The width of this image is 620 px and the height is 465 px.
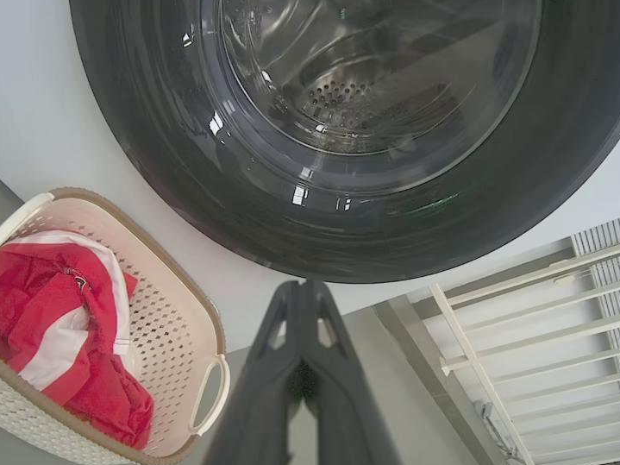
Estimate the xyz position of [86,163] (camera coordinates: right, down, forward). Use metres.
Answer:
(-0.264, -0.081, 0.495)

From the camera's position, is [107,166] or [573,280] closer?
[107,166]

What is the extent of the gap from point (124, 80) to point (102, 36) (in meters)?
0.04

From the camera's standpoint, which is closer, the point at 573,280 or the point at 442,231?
the point at 442,231

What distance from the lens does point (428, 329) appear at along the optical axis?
1971 mm

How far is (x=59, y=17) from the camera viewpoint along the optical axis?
406mm

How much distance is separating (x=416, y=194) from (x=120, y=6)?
0.33 metres

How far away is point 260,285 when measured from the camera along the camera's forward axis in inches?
22.86

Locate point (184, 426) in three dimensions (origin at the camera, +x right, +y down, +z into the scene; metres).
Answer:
(-0.151, 0.235, 0.490)

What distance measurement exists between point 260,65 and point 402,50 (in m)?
0.15

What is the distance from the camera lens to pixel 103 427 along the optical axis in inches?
18.43

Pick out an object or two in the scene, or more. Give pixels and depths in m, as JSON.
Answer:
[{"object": "white railing", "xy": [569, 337], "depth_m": 1.779}]

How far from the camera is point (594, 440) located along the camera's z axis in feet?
7.15

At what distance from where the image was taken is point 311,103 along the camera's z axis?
472mm

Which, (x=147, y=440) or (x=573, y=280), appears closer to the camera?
(x=147, y=440)

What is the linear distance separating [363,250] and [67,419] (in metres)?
0.34

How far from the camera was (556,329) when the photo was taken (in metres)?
1.81

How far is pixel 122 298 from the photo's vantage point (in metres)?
0.48
